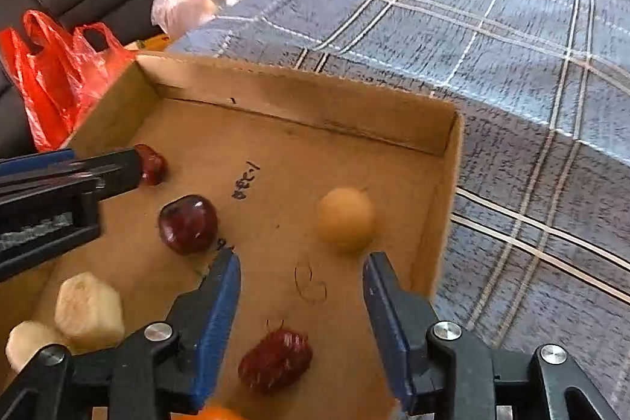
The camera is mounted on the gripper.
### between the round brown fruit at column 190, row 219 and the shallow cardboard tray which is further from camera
shallow cardboard tray

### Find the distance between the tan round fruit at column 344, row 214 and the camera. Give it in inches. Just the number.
6.2

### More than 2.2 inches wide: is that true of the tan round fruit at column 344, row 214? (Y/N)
N

